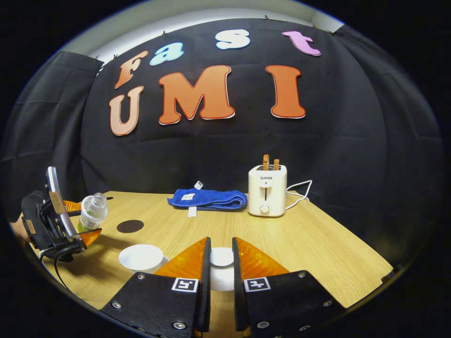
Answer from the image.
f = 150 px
how wide would u say the white toaster is
Answer in a sentence.
The white toaster is roughly 112 millimetres across.
Of the folded blue towel and the dark round coaster, which lies nearer to the camera? Answer in a sentence.
Depth-wise, of the folded blue towel and the dark round coaster, the nearer is the dark round coaster.
